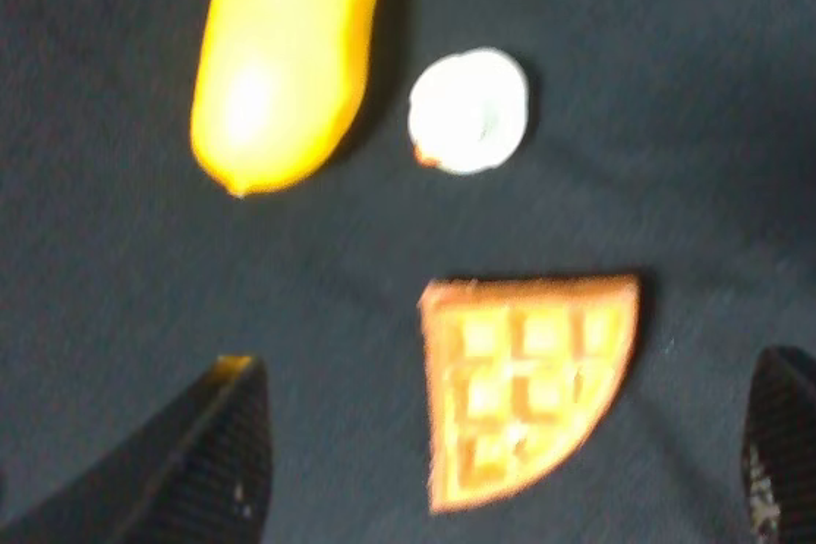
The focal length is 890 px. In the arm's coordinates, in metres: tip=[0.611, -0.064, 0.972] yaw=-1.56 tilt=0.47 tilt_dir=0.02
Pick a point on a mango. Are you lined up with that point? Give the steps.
Mango: at (289, 38)
Going straight down, the gripper lands at: (485, 314)
Offset right in the image ≈ -0.069 m
Offset up in the image ≈ 0.100 m
Image right, in the arm's axes = (cos(yaw), sin(yaw)) = (cos(-1.56), sin(-1.56)) = (0.011, -1.000)
Image up, in the arm's axes = (-sin(yaw), cos(yaw)) = (1.000, 0.011)
Move = offset right * image right + offset up * image up = -0.069 * (0.011, -1.000) + 0.100 * (1.000, 0.011) = (0.099, 0.070) m
New position = tip + move = (0.611, -0.064) + (0.099, 0.070) = (0.710, 0.006) m
Length of the move = sqrt(0.099^2 + 0.070^2) = 0.121 m
Lined up (within 0.02 m)? 0.121 >= 0.02, so no
